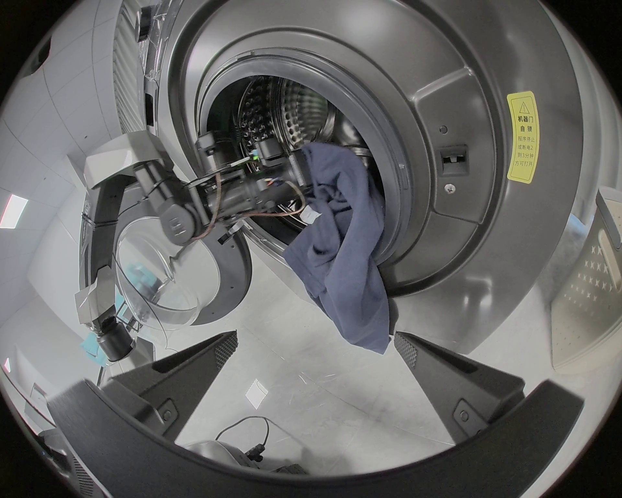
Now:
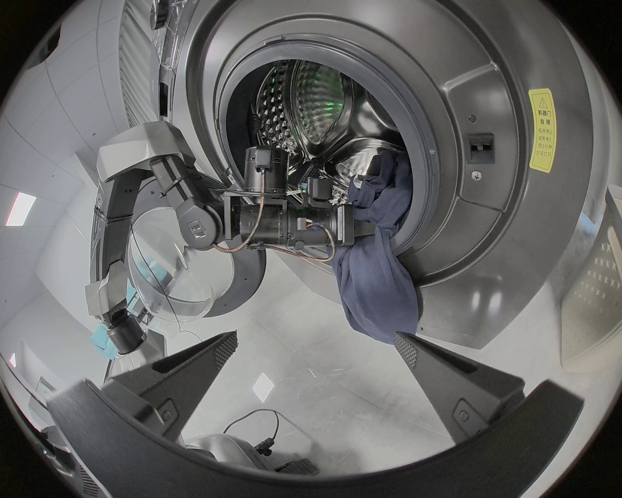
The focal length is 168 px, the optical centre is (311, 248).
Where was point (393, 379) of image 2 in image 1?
[381, 384]
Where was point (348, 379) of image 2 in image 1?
[336, 386]
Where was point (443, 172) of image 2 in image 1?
[414, 186]
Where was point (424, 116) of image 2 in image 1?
[392, 129]
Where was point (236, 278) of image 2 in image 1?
[223, 287]
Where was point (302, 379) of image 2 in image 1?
[291, 386]
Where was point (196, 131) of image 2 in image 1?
[179, 139]
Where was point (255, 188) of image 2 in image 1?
moved
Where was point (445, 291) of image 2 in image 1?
[426, 301]
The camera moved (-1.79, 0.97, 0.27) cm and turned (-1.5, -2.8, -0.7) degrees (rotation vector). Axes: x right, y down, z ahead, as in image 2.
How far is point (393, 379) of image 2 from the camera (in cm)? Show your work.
Same point in image 1: (381, 384)
Lens distortion: too large to triangulate
Depth by eye ≈ 34.5 cm
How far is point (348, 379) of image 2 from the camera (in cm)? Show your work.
Same point in image 1: (336, 386)
Lens distortion: too large to triangulate
Depth by eye ≈ 40.3 cm
